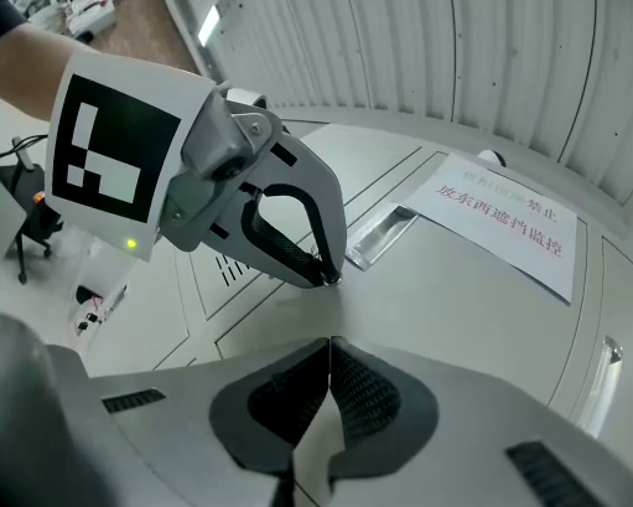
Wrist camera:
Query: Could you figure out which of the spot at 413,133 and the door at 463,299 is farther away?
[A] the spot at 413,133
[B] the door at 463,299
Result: A
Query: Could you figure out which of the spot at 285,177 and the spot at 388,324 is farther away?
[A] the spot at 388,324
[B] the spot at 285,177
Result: A
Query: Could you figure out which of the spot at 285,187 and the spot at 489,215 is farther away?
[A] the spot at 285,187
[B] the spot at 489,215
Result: B
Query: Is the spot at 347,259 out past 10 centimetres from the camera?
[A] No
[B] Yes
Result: B
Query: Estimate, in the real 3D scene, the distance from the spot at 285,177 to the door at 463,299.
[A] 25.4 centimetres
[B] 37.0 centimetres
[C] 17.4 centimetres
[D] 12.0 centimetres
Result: C
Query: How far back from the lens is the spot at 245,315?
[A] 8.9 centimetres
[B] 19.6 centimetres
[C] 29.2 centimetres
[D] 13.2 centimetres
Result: B
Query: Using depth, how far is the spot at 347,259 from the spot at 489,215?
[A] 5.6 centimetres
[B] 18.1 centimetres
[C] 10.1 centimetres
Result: B
